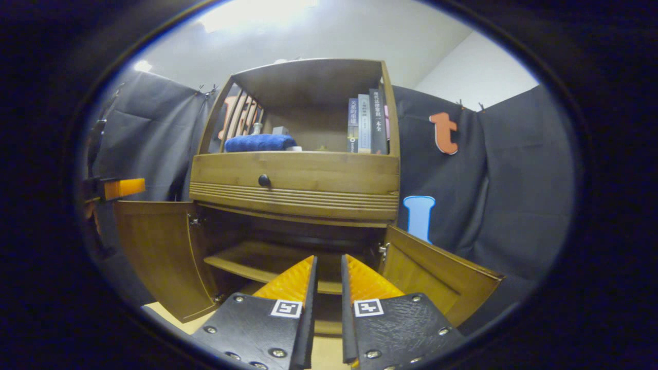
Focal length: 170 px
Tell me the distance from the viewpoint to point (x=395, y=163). Looks like 28.8 centimeters.
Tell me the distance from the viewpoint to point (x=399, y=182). Looks like 28.6 centimeters.
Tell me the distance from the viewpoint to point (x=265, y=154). Looks like 32.4 centimeters.
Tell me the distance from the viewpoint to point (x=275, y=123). Looks like 70.5 centimeters.
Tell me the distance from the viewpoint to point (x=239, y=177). Looks like 33.1 centimeters.
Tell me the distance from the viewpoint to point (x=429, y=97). Looks like 63.5 centimeters.
